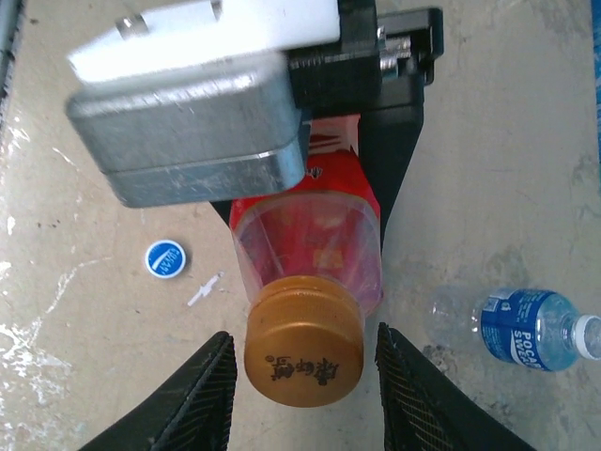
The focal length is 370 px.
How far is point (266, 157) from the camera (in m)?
0.07
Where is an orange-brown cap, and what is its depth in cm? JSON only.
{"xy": [303, 351], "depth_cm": 8.6}
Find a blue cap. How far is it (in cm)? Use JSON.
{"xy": [165, 256], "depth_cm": 27.7}
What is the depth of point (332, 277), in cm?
10.0
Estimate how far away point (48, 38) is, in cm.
27.3
